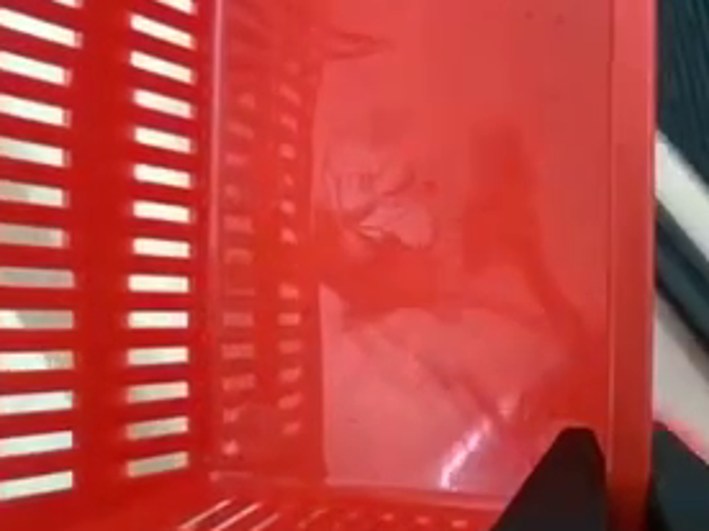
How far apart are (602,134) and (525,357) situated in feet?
0.150

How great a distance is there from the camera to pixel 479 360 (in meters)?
0.164

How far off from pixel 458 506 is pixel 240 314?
62 mm

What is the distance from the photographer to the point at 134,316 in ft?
0.577

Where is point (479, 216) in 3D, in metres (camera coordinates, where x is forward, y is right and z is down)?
(0.166, 0.025, -0.010)

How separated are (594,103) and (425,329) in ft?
0.182

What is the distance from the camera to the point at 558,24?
0.163m

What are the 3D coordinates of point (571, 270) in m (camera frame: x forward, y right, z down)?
(0.157, 0.042, 0.001)

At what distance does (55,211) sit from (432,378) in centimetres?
7.6

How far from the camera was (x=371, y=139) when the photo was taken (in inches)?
6.97

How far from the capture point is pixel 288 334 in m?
0.181

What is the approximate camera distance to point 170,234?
0.601ft

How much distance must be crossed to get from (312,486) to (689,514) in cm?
11.2

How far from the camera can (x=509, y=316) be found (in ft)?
0.531

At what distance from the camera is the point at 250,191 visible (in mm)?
187

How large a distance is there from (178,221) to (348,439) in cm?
5.8

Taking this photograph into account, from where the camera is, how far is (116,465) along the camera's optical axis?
17.0 centimetres

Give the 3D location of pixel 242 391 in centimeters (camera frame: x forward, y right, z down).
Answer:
(18.4, -2.3, 2.7)
